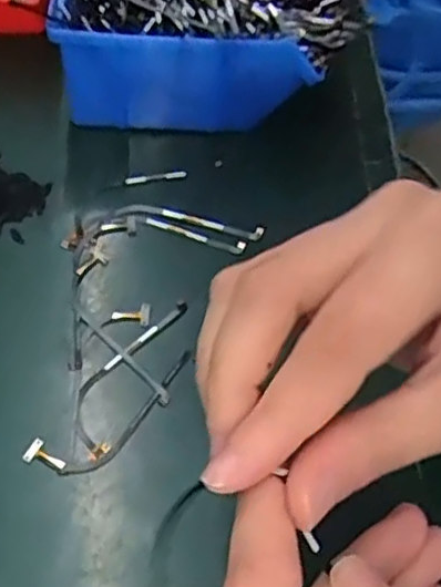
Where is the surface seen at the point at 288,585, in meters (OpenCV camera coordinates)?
(0.014, 0.060, 0.150)

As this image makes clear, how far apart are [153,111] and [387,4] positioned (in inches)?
17.32

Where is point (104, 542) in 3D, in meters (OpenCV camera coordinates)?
(-0.047, 0.101, 0.289)

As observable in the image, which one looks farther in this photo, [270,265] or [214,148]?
[214,148]

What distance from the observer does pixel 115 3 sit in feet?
1.32

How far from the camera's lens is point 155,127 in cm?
39.9

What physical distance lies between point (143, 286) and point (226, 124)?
102 mm

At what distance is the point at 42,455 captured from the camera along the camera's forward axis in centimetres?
30.4

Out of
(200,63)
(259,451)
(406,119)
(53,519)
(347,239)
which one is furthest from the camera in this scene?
(406,119)

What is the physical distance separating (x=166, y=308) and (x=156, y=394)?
0.147 feet

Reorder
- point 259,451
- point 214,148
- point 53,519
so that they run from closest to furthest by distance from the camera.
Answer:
point 259,451, point 53,519, point 214,148

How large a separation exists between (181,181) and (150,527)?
18.3 centimetres

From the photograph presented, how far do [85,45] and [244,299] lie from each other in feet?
0.73

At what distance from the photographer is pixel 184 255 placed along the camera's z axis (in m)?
0.37

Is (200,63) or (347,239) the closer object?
(347,239)

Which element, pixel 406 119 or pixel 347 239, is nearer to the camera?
pixel 347 239

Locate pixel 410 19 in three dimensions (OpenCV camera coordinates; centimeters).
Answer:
(16.7, -24.5, 71.9)

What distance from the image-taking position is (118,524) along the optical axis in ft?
0.96

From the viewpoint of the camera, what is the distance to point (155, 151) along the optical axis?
0.39 m

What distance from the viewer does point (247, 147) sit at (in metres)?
0.40

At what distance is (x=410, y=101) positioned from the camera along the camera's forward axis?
2.780ft

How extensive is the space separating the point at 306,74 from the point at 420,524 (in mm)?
241

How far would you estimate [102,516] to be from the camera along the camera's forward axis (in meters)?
0.29
